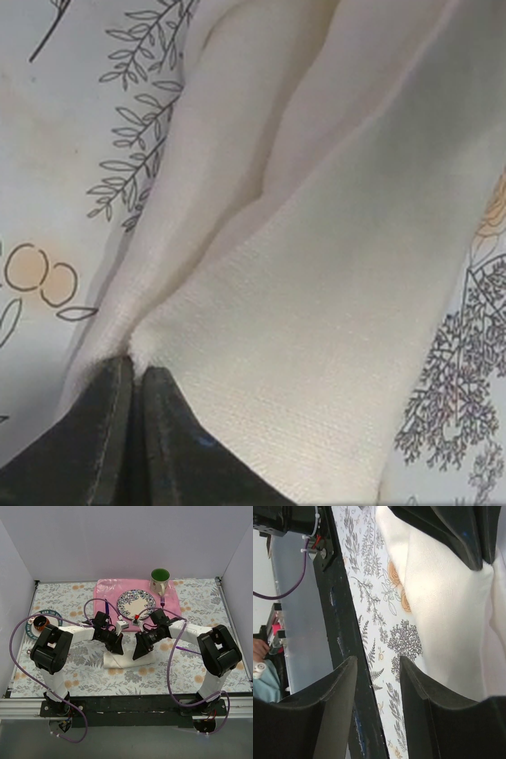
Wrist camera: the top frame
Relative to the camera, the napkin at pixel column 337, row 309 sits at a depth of 168 millimeters.
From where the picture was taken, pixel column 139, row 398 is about 134 millimeters away.
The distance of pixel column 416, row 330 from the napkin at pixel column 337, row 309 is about 27 millimeters.
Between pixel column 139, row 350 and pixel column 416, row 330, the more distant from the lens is pixel column 416, row 330.
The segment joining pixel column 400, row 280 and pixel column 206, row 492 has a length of 107 millimeters.
